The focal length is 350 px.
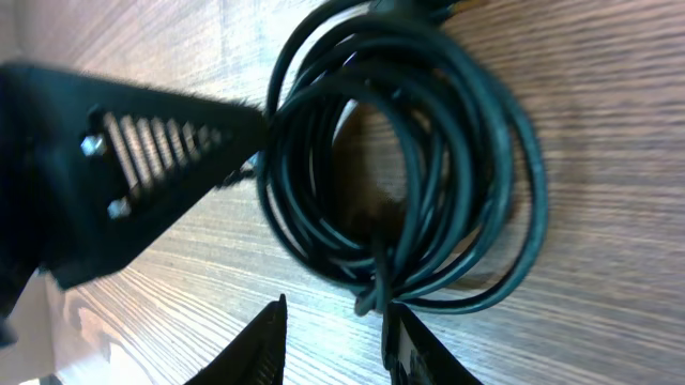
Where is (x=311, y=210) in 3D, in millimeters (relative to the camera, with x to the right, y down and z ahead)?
(-12, 8, 156)

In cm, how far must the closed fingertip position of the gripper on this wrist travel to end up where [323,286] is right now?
9.9

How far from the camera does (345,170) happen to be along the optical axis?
175 mm

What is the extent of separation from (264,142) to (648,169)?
0.132 meters

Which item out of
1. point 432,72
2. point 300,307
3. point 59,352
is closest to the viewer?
point 432,72

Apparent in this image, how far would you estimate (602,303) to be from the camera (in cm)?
11.4

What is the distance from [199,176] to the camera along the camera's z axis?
12.9cm

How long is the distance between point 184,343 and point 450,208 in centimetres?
28.5

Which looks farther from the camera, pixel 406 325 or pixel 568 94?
pixel 568 94

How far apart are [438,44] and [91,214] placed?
0.396 ft

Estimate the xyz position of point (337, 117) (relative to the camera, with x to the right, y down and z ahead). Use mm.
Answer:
(-1, -33, 154)

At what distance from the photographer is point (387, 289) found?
0.420ft

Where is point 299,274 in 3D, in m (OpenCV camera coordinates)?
(-0.023, 0.049, 0.204)

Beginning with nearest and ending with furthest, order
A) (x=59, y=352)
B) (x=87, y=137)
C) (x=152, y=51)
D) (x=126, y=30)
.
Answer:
(x=87, y=137), (x=152, y=51), (x=126, y=30), (x=59, y=352)

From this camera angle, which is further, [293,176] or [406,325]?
[293,176]

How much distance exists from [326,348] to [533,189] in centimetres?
13.8

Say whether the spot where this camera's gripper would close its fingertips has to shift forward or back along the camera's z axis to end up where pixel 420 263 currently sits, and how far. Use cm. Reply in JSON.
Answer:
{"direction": "forward", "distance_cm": 3.5}

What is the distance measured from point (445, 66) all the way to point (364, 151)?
0.060 m

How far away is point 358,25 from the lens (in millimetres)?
129

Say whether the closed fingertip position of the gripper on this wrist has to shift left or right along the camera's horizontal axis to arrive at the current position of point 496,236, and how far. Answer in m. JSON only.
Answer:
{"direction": "right", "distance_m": 0.053}

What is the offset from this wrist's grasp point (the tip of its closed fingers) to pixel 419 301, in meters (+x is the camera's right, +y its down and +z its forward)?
(0.034, 0.011, 0.051)

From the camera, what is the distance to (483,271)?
137 mm

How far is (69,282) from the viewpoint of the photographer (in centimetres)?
10.8

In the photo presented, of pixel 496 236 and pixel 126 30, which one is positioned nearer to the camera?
pixel 496 236

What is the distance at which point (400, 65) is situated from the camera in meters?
0.126

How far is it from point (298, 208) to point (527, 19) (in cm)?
11.3

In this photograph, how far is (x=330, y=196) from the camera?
16.6cm
